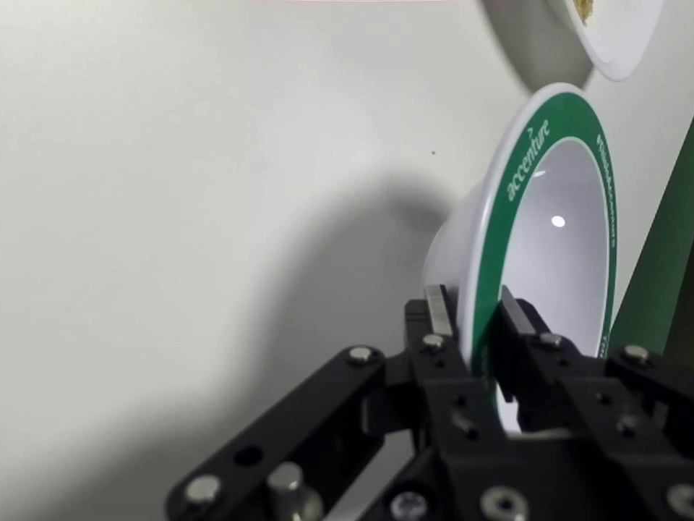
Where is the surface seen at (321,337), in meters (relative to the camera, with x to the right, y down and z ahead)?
(-0.011, 0.035, 0.225)

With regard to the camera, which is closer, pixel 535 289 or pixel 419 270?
pixel 535 289

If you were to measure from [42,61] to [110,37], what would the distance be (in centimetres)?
2.0

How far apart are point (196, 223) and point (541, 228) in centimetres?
15.5

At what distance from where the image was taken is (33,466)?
0.504ft

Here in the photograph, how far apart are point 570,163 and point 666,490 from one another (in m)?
0.161

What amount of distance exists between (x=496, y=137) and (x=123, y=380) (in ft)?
0.786

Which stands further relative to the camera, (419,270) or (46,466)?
(419,270)

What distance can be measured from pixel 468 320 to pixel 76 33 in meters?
0.137

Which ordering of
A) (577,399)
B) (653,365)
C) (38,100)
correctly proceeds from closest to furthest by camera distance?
(577,399) → (653,365) → (38,100)

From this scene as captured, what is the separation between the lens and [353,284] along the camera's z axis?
23.3 centimetres

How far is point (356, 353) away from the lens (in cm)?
12.2

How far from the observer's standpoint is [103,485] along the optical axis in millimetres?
169

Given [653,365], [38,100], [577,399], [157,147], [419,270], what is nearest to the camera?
[577,399]

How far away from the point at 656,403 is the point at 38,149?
17.2 cm

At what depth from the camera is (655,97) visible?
492 mm

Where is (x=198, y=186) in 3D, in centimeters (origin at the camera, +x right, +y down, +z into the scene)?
(-5.1, -2.6, 17.4)

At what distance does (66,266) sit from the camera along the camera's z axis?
0.495ft

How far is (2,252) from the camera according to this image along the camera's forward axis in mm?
140

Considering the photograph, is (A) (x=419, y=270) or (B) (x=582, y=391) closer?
(B) (x=582, y=391)

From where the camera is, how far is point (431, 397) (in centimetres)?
9.6

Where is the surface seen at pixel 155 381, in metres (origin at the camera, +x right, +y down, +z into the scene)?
(-0.066, 0.042, 0.175)

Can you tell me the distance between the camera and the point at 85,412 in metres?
0.161
